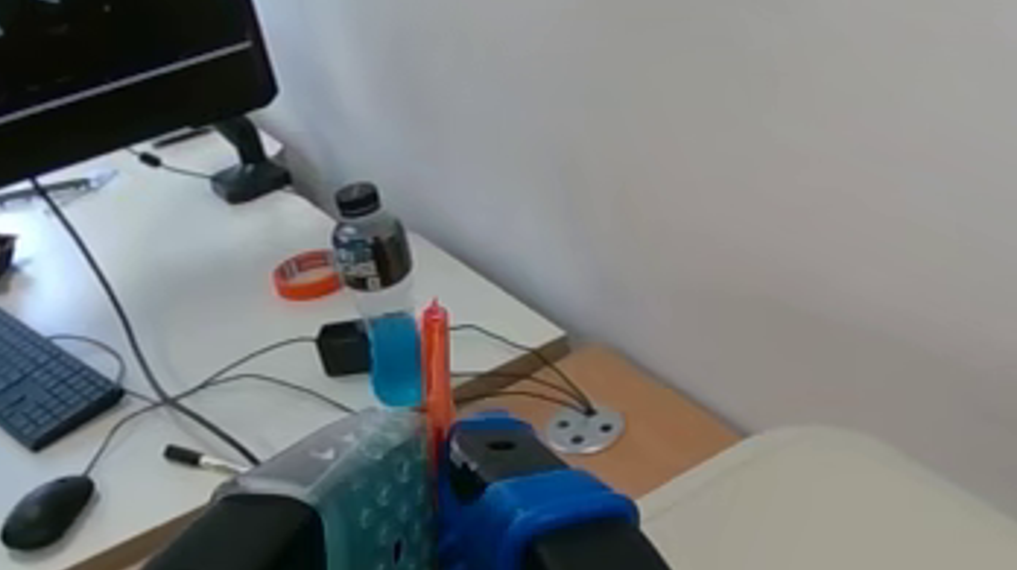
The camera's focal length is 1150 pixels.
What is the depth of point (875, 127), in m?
0.77
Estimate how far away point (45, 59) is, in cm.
132.5
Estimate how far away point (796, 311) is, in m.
0.92
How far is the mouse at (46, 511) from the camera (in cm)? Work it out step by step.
True size ≈ 9.6 cm
Edge pixels: (11, 548), (83, 475)
Size in pixels = √((83 − 11)² + (548 − 475)²) = 103 px
Depth = focal length × true size / size in pixels = 1150 × 9.6 / 103 = 107.2 cm
